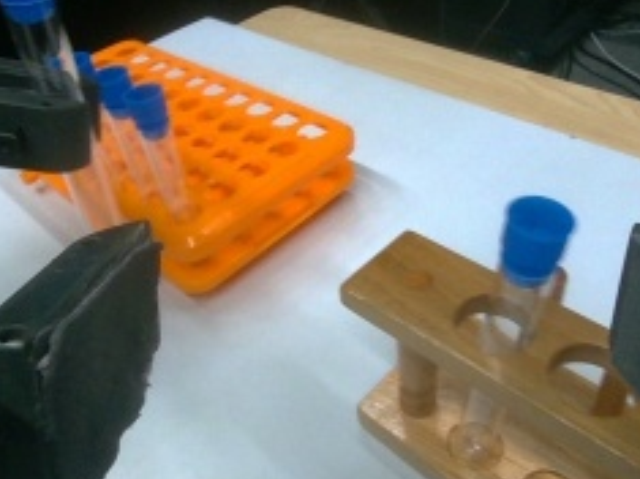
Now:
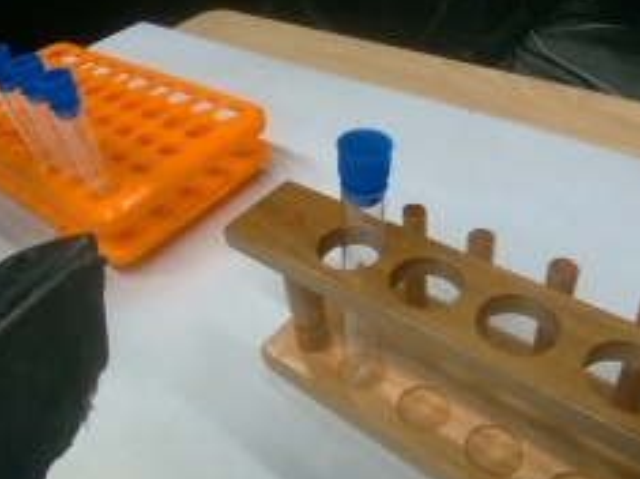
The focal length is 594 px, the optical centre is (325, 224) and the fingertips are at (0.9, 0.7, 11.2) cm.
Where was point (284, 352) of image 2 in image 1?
[384, 414]
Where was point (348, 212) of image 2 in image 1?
[504, 290]
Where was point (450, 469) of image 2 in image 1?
out of view
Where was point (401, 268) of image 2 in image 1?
[557, 355]
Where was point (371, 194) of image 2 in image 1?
[538, 276]
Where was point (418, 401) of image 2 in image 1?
out of view
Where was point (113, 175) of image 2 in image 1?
[193, 196]
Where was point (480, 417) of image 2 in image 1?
out of view
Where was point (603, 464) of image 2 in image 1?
out of view
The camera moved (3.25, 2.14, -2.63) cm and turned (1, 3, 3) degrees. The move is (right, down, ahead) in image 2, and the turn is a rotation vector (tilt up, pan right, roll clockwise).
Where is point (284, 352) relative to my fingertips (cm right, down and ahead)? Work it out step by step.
Same point in image 1: (384, 414)
Lens distortion: small
Without the rotation = (384, 414) rotated by (-1, -3, -3) degrees = (363, 422)
Parallax in x = 363 - 284 = 79 px
Pixels from centre = 363 - 325 = 38 px
Depth = (focal length * move right - pixels from centre * move ahead) / parallax = (594 * 3.25 - 38 * (-2.63)) / 79 = (1930.5 - (-99.94)) / 79 = 2030.44 / 79 = 25.7 cm
Right of the camera = (x - centre x) * depth / focal length = (284 - 325) * 25.7 / 594 = -1.8 cm
Down from the camera = (y - centre y) * depth / focal length = (352 - 224) * 25.7 / 594 = 5.5 cm
From the fingertips = (right, down, depth) - fingertips = (-1.8, 5.5, 25.7) - (0.9, 0.7, 11.2) = (-2.7, 4.8, 14.5) cm
Between the fingers? no
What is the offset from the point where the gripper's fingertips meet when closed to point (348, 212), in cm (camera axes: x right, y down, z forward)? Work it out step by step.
Same point in image 1: (504, 290)
Lens distortion: small
Without the rotation = (504, 290) rotated by (-1, -3, -3) degrees = (474, 291)
Parallax in x = 474 - 348 = 126 px
Pixels from centre = 474 - 325 = 149 px
Depth = (focal length * move right - pixels from centre * move ahead) / parallax = (594 * 3.25 - 149 * (-2.63)) / 126 = (1930.5 - (-391.87)) / 126 = 2322.37 / 126 = 18.4 cm
Right of the camera = (x - centre x) * depth / focal length = (348 - 325) * 18.4 / 594 = 0.7 cm
Down from the camera = (y - centre y) * depth / focal length = (212 - 224) * 18.4 / 594 = -0.4 cm
From the fingertips = (right, down, depth) - fingertips = (0.7, -0.4, 18.4) - (0.9, 0.7, 11.2) = (-0.2, -1.1, 7.2) cm
Between the fingers? no
